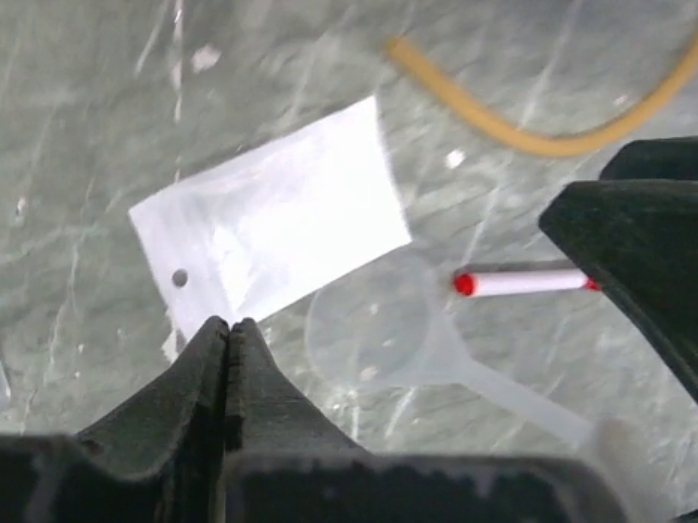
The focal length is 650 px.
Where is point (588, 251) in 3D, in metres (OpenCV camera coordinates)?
(0.045, -0.002, 0.131)

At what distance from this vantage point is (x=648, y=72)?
0.32m

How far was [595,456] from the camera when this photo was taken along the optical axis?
0.37 metres

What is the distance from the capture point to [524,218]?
0.30 meters

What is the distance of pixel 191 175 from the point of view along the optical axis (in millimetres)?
208

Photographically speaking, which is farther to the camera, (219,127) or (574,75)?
(574,75)

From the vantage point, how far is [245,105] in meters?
0.21

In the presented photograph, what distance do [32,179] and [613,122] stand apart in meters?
0.25

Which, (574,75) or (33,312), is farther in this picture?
(574,75)

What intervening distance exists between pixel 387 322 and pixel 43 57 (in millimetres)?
162

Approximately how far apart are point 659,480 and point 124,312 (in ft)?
1.15

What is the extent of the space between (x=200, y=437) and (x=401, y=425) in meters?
0.22

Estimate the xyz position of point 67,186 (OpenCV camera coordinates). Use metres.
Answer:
(-0.086, -0.023, 0.186)

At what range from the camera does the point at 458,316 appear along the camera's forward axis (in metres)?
0.29

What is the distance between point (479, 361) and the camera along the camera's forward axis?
30.4cm

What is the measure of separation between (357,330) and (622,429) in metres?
0.20

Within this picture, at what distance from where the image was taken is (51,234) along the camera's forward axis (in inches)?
7.36

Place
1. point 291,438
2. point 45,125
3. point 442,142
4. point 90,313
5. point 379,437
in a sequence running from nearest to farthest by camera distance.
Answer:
1. point 291,438
2. point 45,125
3. point 90,313
4. point 442,142
5. point 379,437

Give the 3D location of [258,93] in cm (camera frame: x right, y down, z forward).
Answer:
(-3.1, -5.7, 21.4)

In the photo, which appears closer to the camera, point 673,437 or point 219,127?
point 219,127

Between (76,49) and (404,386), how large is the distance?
0.611ft

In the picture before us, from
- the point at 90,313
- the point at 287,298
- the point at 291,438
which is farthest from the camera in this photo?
the point at 287,298

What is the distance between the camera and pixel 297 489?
0.03m
